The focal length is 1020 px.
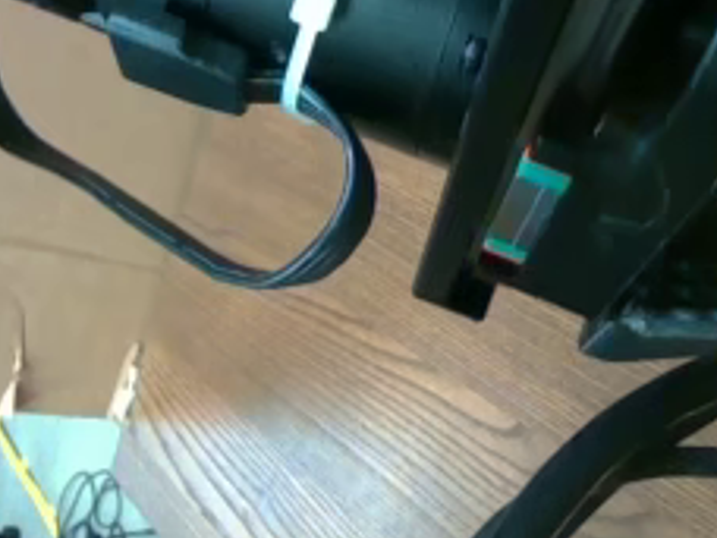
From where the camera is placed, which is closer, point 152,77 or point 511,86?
point 511,86

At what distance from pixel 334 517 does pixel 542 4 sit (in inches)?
24.02

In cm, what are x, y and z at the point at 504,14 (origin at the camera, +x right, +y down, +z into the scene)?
(1.5, -2.6, 10.5)

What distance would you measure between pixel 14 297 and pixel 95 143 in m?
0.14

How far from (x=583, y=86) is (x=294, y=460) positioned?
0.64 metres

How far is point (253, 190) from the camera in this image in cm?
83.1

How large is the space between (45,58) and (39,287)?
187mm

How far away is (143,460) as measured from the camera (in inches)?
36.22

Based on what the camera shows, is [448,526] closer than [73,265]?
Yes

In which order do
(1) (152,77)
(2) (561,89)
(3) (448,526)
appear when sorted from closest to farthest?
(2) (561,89)
(1) (152,77)
(3) (448,526)

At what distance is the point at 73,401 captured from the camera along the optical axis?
93.1 cm

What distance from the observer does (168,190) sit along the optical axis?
3.016 ft

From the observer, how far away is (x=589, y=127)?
0.376 ft

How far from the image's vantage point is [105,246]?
0.90 meters

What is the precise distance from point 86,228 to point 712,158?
82.8cm

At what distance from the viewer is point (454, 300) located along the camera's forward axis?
6.58 inches

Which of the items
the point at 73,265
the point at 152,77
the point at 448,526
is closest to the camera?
the point at 152,77

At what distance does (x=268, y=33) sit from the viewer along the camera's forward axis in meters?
0.13

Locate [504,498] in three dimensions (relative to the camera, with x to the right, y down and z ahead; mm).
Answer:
(82, 129, 558)

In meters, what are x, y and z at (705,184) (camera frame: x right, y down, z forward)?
(0.038, -0.009, 0.110)

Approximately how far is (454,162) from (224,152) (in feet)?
2.50

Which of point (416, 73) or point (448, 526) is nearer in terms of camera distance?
point (416, 73)

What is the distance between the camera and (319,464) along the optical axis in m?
0.70
